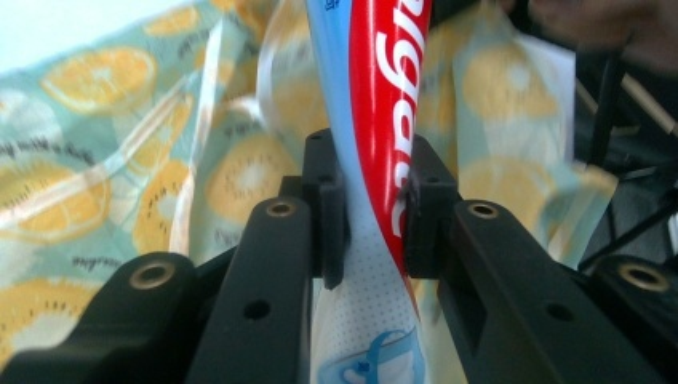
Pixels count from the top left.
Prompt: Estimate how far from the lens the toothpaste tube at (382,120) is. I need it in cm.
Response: about 9 cm

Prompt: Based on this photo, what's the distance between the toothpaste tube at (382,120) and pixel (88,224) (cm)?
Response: about 15 cm

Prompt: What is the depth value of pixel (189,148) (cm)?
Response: about 19 cm

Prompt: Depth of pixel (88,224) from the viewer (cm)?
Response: about 16 cm

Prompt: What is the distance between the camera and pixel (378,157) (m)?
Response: about 0.09 m

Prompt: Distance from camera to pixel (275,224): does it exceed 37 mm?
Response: yes

